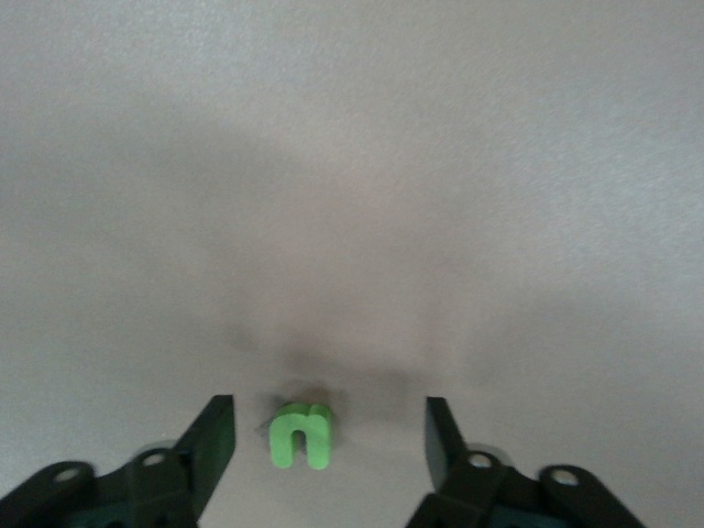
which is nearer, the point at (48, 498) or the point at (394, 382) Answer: point at (48, 498)
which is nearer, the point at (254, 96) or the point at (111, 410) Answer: point at (254, 96)
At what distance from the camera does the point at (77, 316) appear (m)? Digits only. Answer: 0.169
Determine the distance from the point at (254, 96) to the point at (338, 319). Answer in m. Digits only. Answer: 0.085
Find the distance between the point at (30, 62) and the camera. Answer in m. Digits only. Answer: 0.151
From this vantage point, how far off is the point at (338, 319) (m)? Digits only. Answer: 0.162
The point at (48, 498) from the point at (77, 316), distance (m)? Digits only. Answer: 0.092
